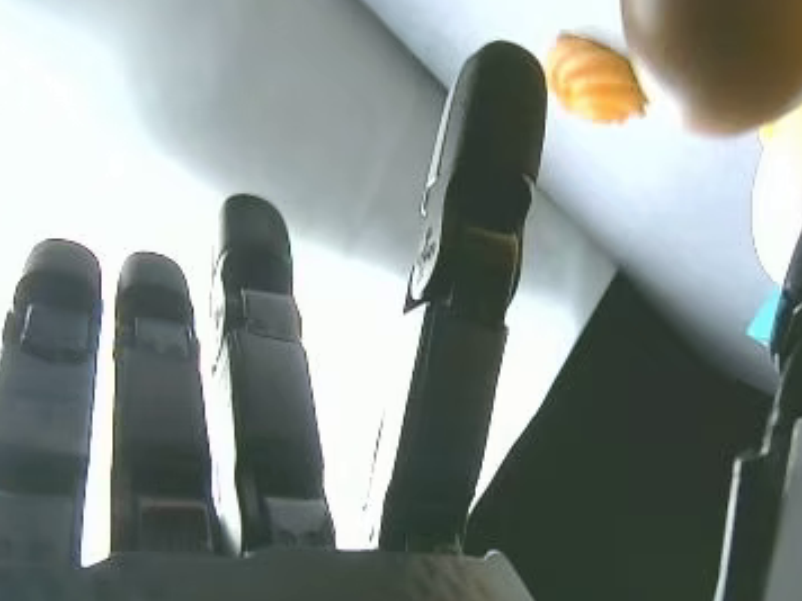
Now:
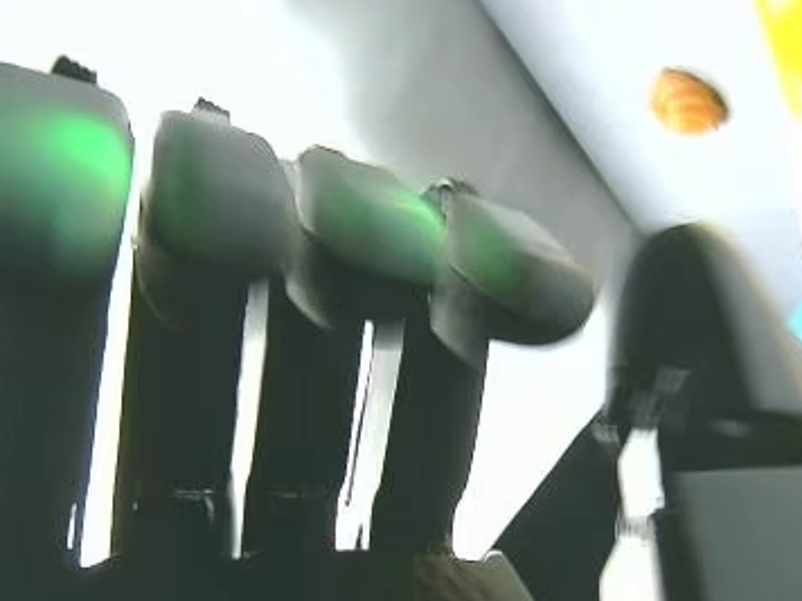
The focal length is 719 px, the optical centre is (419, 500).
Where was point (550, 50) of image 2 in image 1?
[414, 6]
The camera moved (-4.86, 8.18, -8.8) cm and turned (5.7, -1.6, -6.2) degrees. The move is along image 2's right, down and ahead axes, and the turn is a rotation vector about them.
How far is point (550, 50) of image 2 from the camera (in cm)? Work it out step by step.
Match in image 1: (414, 6)
Lens distortion: too large to triangulate
Depth by eye ≈ 40.6 cm
